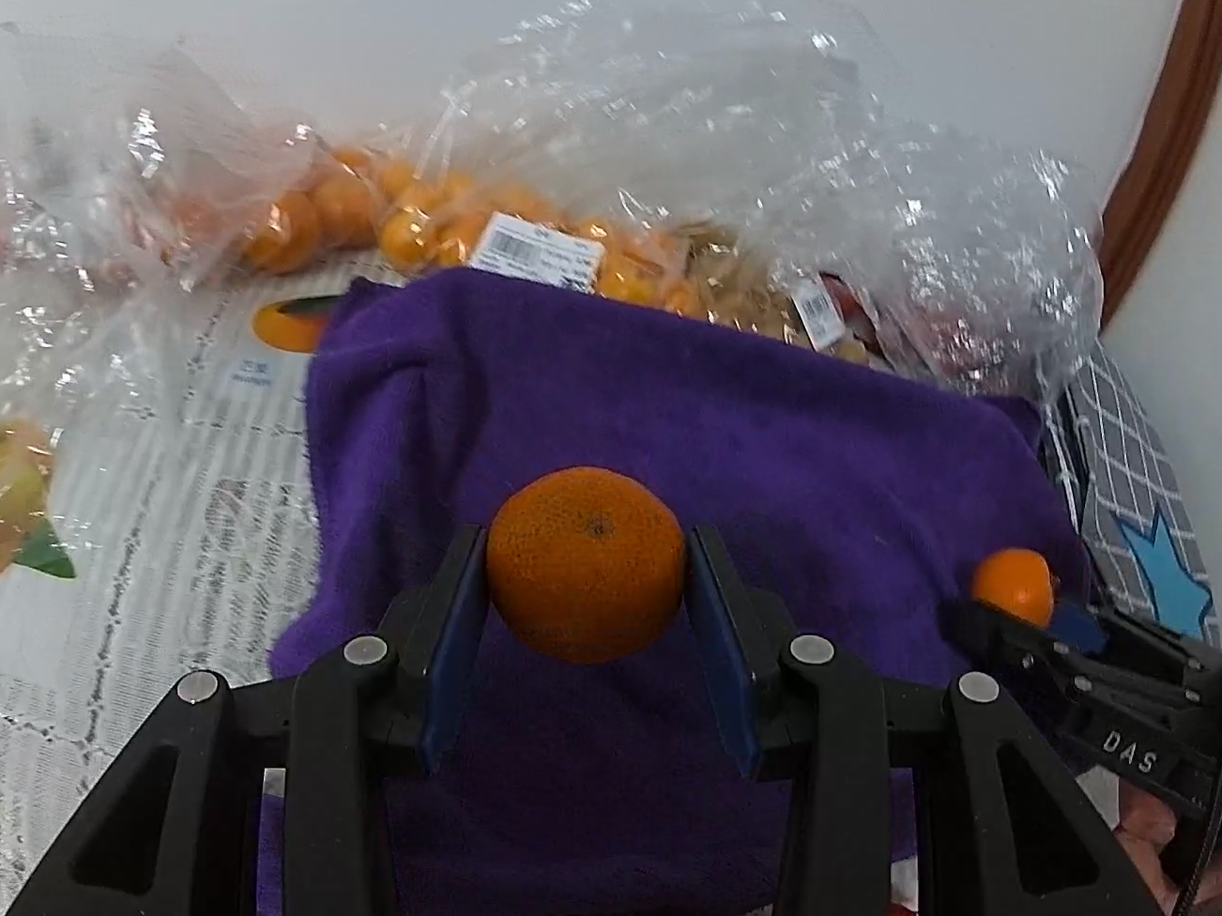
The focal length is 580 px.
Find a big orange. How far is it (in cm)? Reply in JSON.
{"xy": [583, 548], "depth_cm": 10.6}
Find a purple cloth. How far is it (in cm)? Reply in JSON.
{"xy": [588, 802], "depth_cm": 12.0}
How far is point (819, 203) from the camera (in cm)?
31.3
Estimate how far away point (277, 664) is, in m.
0.11
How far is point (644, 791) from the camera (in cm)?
12.6
